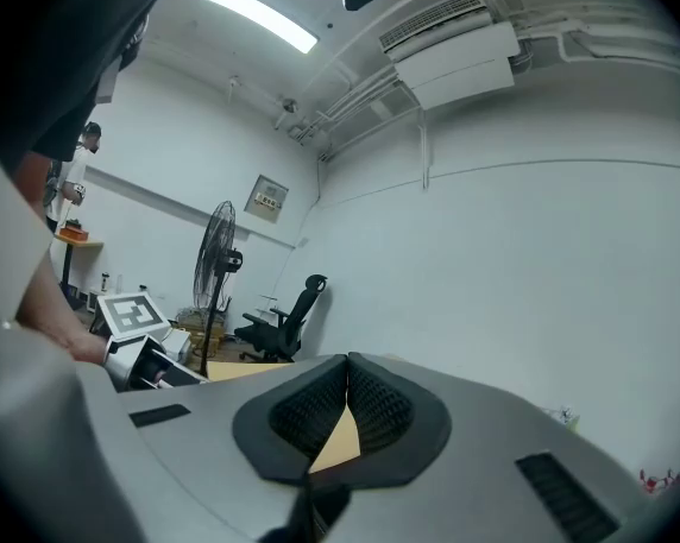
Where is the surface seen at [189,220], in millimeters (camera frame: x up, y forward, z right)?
(546, 1656, -1692)

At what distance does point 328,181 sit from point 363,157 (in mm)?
656

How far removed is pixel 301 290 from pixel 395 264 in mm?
1244

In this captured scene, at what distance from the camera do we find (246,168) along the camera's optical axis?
191.6 cm

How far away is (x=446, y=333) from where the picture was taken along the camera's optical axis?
89.7 cm

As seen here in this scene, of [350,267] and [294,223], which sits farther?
[294,223]

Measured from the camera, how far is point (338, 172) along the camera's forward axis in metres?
2.319

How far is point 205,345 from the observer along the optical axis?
3.535 ft

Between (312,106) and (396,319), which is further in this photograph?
(312,106)

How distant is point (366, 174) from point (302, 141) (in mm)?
1222

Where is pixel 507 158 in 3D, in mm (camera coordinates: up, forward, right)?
(744, 783, 1107)

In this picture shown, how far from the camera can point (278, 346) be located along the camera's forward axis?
140.3 cm

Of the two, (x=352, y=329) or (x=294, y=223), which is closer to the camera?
(x=352, y=329)

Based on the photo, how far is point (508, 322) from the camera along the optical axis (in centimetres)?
66.8

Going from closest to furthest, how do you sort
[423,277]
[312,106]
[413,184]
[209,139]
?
[423,277] < [413,184] < [209,139] < [312,106]

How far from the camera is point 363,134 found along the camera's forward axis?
185.8 cm

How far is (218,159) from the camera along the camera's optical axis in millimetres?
1692

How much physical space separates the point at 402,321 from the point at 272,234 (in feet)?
6.218

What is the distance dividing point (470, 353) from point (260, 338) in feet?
4.902

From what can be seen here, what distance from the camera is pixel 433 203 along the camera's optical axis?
1.171 meters

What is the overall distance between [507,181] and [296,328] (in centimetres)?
194.2

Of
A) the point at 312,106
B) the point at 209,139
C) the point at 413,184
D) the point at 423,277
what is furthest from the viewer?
the point at 312,106

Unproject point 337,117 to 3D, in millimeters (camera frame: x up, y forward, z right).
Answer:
(1853, 1743, -60)
